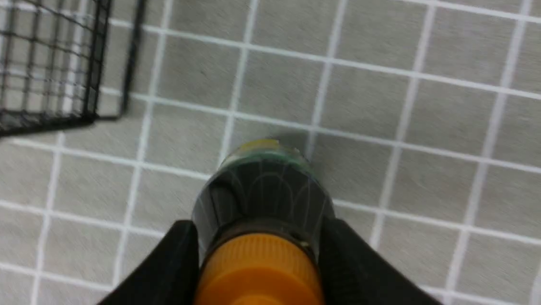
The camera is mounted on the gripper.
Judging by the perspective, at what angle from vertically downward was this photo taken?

6°.

